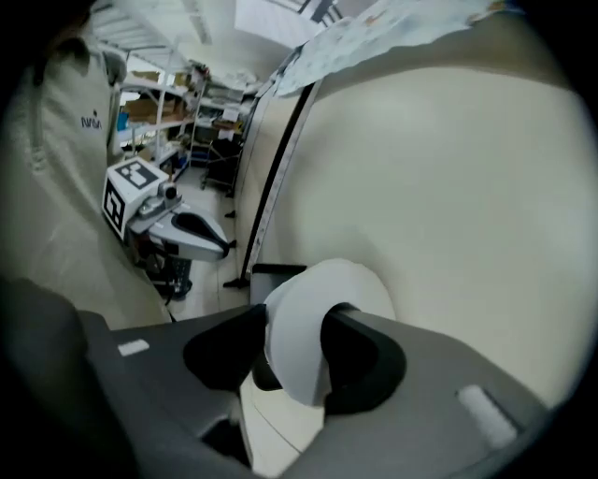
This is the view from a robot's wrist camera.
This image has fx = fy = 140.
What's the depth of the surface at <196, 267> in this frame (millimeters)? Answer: 1133 millimeters, roughly.
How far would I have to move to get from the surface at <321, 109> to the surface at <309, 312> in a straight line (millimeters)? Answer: 490 millimeters
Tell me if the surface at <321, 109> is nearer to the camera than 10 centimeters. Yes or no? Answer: no
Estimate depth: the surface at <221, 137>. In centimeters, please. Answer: The surface at <221, 137> sits about 220.7 centimeters away.
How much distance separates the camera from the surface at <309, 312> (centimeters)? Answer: About 7.9 centimeters from the camera.
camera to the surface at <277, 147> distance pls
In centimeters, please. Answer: Around 55.6 centimeters.
